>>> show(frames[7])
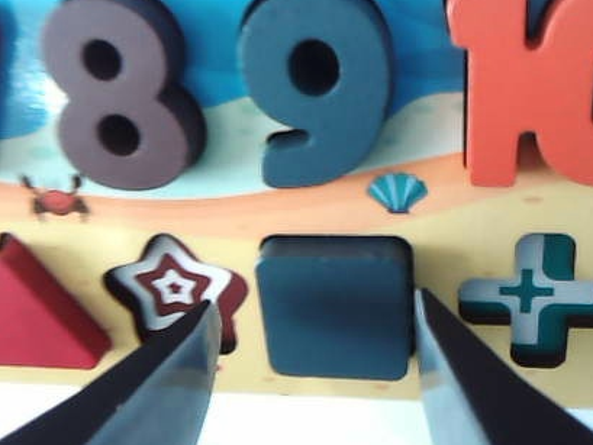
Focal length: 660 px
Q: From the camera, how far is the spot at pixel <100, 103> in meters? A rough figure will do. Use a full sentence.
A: The range from the camera to the spot at pixel <100, 103> is 0.13 m.
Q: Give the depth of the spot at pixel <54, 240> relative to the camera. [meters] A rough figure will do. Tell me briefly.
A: The depth of the spot at pixel <54, 240> is 0.16 m.
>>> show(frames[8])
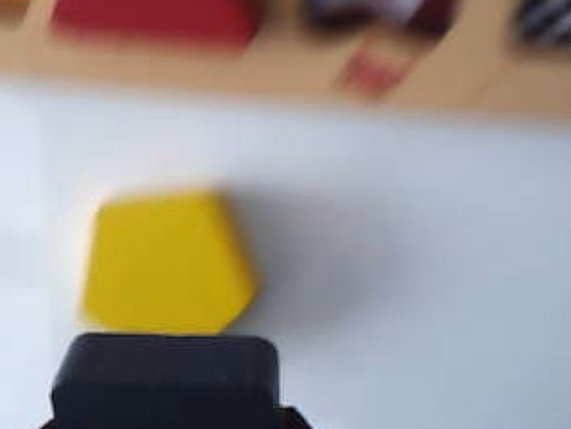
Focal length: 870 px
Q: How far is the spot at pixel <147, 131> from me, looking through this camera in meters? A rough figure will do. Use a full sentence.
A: The distance between the lens and the spot at pixel <147, 131> is 0.17 m.
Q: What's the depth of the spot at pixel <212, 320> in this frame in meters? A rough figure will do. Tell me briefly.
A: The depth of the spot at pixel <212, 320> is 0.16 m.
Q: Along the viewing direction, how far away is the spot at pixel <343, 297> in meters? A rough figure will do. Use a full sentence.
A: The camera is separated from the spot at pixel <343, 297> by 0.18 m.
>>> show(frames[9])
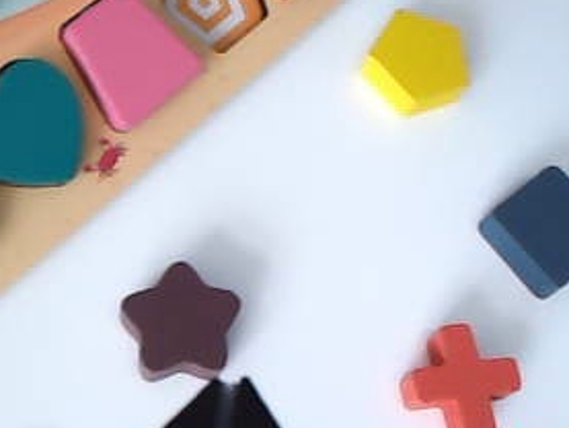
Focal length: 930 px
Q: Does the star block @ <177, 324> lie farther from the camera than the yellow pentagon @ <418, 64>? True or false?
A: false
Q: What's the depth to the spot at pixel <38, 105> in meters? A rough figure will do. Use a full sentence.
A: The spot at pixel <38, 105> is at a depth of 0.27 m.
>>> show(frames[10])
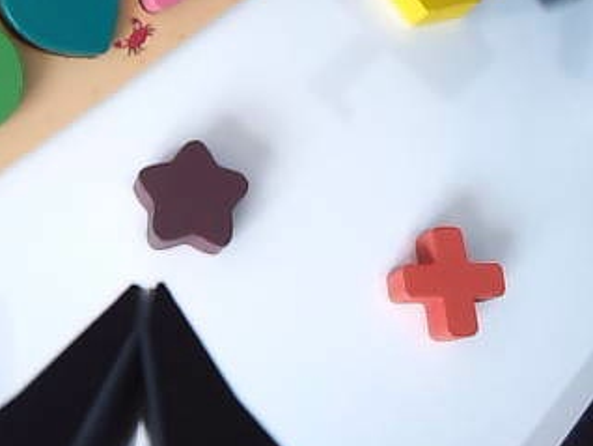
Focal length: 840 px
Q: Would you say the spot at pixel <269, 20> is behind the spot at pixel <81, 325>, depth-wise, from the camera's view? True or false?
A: true
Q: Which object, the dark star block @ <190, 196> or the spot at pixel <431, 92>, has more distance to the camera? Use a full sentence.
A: Comparing the spot at pixel <431, 92> and the dark star block @ <190, 196>, the more distant object is the spot at pixel <431, 92>.
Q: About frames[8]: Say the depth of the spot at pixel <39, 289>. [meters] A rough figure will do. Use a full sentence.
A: Looking through the camera, the spot at pixel <39, 289> is about 0.18 m away.
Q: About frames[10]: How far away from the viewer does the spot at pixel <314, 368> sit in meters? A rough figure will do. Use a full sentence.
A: In camera coordinates, the spot at pixel <314, 368> has a depth of 0.27 m.
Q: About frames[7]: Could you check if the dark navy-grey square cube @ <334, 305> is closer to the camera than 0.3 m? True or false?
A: true
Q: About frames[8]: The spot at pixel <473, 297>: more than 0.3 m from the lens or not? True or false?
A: false
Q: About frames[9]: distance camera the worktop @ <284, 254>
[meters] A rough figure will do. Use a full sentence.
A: The z-distance from the camera to the worktop @ <284, 254> is 0.29 m.
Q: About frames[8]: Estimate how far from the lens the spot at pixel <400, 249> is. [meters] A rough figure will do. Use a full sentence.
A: The z-distance from the camera to the spot at pixel <400, 249> is 0.18 m.
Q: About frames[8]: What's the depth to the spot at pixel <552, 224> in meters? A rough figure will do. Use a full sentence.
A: The spot at pixel <552, 224> appears at a camera distance of 0.18 m.
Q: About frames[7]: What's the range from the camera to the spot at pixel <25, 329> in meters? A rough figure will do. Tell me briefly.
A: The depth of the spot at pixel <25, 329> is 0.17 m.
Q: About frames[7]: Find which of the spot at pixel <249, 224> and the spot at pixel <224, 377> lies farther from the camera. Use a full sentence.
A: As for the spot at pixel <249, 224> and the spot at pixel <224, 377>, the farther away is the spot at pixel <224, 377>.
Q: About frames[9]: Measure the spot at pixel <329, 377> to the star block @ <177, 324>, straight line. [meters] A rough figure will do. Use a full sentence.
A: In the real scene, the spot at pixel <329, 377> and the star block @ <177, 324> are separated by 0.05 m, point to point.
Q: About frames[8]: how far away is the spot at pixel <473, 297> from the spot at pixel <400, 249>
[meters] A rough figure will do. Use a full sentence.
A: The spot at pixel <400, 249> and the spot at pixel <473, 297> are 0.02 m apart.
